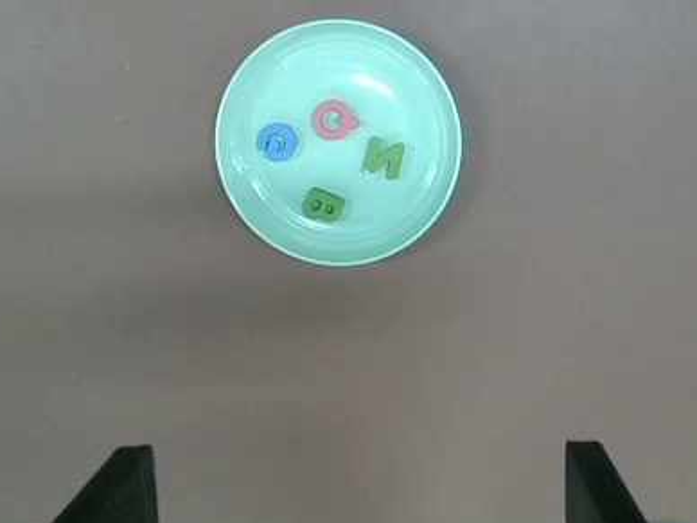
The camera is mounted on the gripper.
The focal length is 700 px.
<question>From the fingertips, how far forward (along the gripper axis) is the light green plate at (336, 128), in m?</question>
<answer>About 0.425 metres along the axis.</answer>
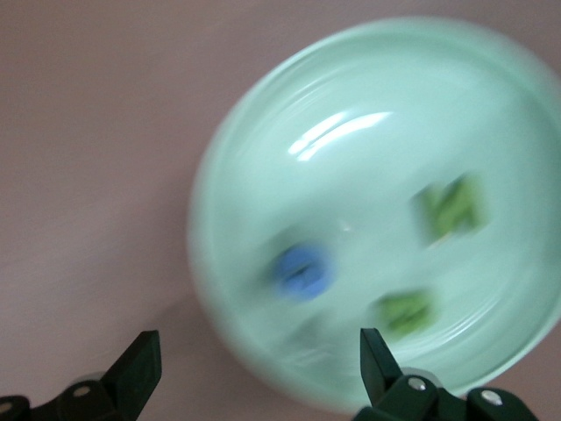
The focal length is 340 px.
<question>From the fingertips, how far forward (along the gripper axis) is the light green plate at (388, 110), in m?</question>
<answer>About 0.031 metres along the axis.</answer>
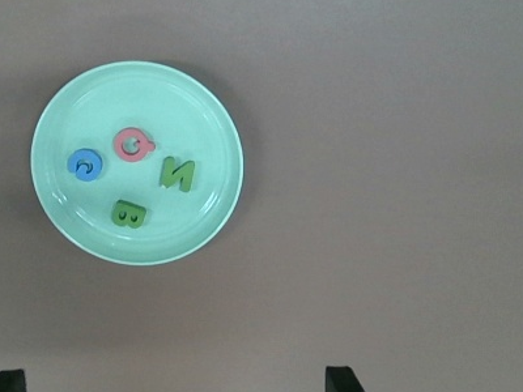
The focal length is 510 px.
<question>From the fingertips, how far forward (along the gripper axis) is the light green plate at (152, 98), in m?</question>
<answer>About 0.325 metres along the axis.</answer>
